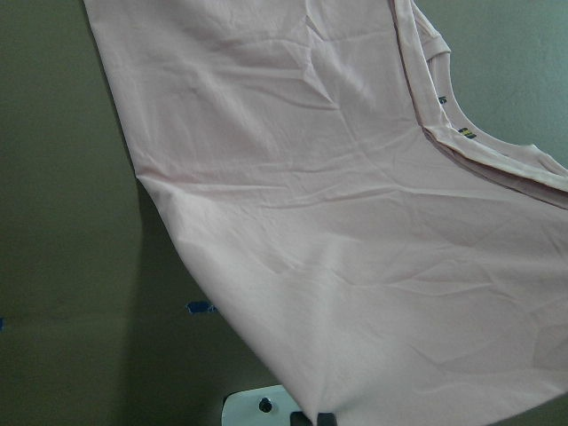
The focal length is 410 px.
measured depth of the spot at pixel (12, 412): 33.2 centimetres
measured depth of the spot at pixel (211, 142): 38.3 centimetres
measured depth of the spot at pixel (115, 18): 36.1 centimetres
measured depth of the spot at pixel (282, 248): 38.5 centimetres
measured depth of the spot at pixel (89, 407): 34.7 centimetres
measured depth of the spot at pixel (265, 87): 39.8 centimetres
